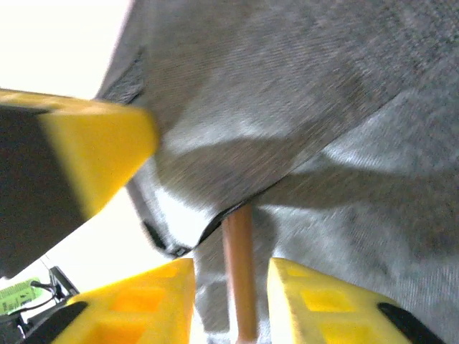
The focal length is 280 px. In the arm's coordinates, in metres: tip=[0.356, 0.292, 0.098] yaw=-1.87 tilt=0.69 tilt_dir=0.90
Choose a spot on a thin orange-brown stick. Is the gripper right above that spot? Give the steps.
Thin orange-brown stick: pixel (237, 236)
Spot straight below the gripper: (273, 242)
Offset right in the image: about -0.009 m
Offset up in the image: about 0.005 m
Image right, in the arm's axes = (cos(yaw), sin(yaw)) = (cos(-1.87), sin(-1.87)) = (-0.295, -0.956)
Image up, in the arm's axes = (-sin(yaw), cos(yaw)) = (0.956, -0.295)
Move = offset right * image right + offset up * image up = -0.009 * (-0.295, -0.956) + 0.005 * (0.956, -0.295) = (0.007, 0.007) m
Goal = tip + move = (0.356, 0.292) + (0.007, 0.007) = (0.363, 0.299) m
Distance to move = sqrt(0.007^2 + 0.007^2) = 0.010 m
Lined up (within 0.02 m)? 0.010 < 0.02, so yes
